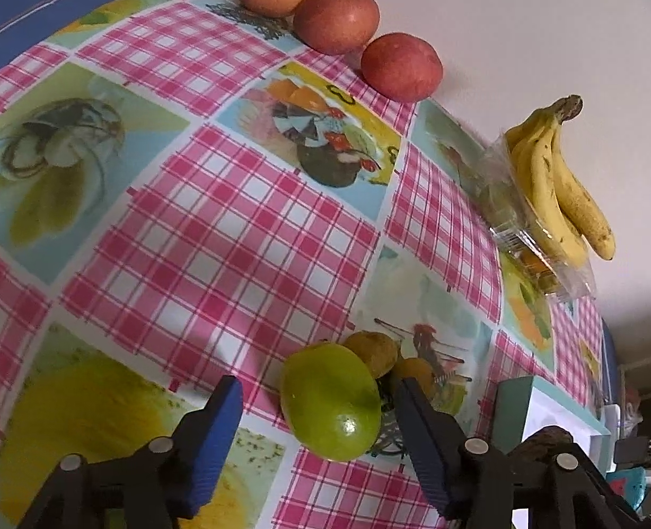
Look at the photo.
- What's the range from the camera to pixel (550, 337)? Tell me briefly.
- Estimated at 281 millimeters.
- What's the range from the camera to pixel (232, 323)? Tell me briefly.
- Estimated at 137 millimeters.
- What's the range from the camera to pixel (391, 213)? Tell me briefly.
- Estimated at 211 millimeters.
- What's the range from the camera to pixel (122, 291)? Tell me briefly.
- Estimated at 116 millimeters.
- What's the range from the camera to pixel (510, 292)? Tell me briefly.
- Estimated at 259 millimeters.
- What's the range from the camera to pixel (372, 289)? Tell me briefly.
- Estimated at 181 millimeters.
- Could you check if pixel (211, 335) is closer to the camera than 73 millimeters? Answer yes or no.
- No.
